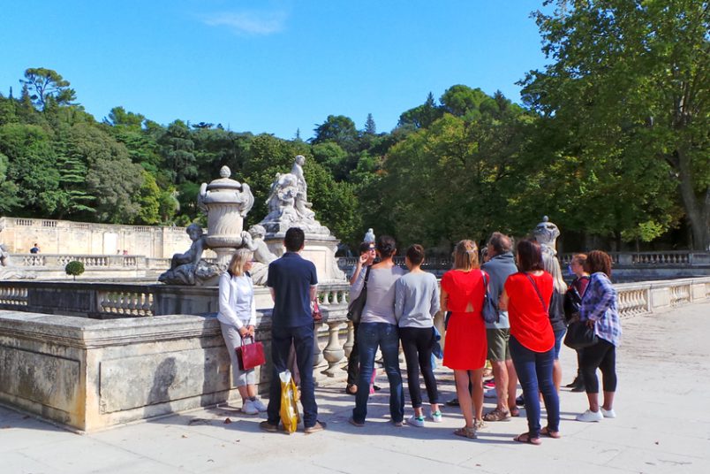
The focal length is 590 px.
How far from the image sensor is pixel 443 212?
35844 mm

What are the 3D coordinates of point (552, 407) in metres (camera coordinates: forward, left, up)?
(4.98, -1.66, -1.43)

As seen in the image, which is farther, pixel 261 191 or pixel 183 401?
pixel 261 191

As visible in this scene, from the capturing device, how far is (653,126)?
27391mm

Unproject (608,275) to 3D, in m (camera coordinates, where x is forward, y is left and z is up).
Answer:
(5.85, -2.50, -0.38)

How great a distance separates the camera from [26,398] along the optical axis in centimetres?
564

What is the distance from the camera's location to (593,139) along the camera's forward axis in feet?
93.7

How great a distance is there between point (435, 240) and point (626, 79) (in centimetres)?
1565

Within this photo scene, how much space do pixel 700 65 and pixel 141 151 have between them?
5548 cm

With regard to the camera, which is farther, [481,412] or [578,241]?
[578,241]

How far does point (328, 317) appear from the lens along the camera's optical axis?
7.12 m

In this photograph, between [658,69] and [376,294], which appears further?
[658,69]

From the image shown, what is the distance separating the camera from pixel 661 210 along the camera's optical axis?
3400 cm

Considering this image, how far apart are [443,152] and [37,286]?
2663 cm

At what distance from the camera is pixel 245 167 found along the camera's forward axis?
174ft

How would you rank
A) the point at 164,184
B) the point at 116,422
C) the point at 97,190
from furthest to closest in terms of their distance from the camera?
1. the point at 164,184
2. the point at 97,190
3. the point at 116,422

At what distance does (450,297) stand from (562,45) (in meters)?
28.9

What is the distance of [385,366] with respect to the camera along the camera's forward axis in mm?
5391

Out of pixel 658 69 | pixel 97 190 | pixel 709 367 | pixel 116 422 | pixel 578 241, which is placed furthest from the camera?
pixel 97 190

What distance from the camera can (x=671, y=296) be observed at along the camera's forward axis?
56.4ft

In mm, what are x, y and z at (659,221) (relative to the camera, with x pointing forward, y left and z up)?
(34875, -17920, 910)

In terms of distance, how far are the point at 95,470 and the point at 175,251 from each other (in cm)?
5095

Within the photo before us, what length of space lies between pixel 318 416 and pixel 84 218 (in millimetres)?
55528
